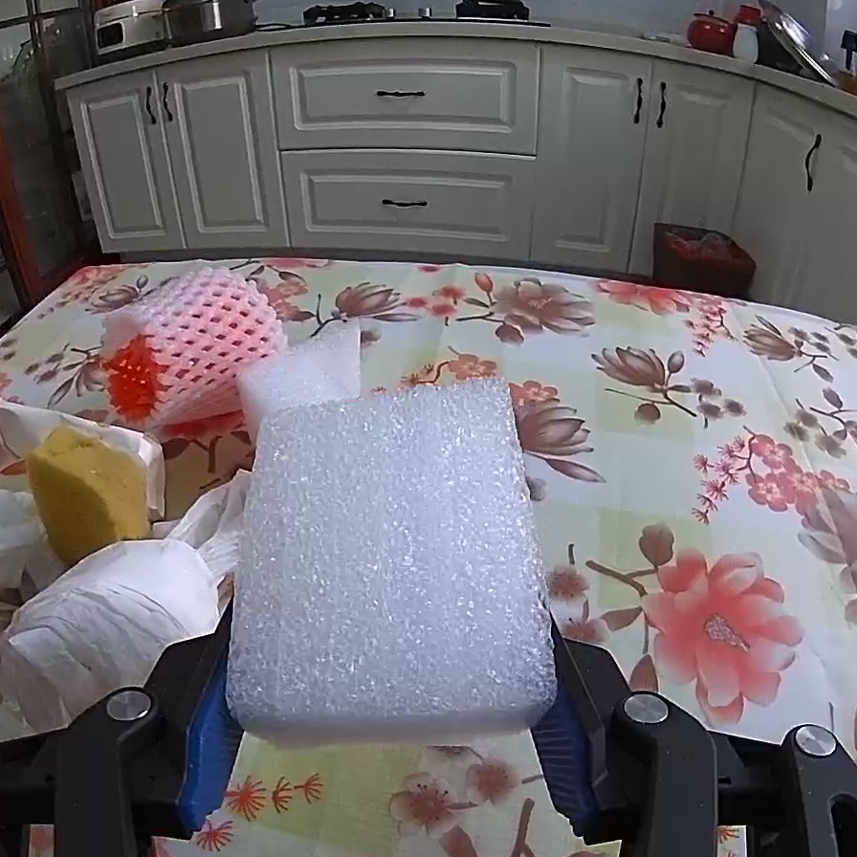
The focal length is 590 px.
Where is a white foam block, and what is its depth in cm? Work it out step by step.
Location: (389, 610)
Edge pixels: (237, 587), (539, 553)
Size in pixels = √((539 - 237)² + (587 - 553)²) = 304 px
Real size ≈ 5.2 cm
Depth = focal length × real size / size in pixels = 590 × 5.2 / 304 = 10.1 cm
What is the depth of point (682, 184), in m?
1.355
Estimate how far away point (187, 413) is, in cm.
27.4
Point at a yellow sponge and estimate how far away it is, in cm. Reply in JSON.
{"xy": [86, 485], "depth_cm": 19.7}
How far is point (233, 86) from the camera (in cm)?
143.9
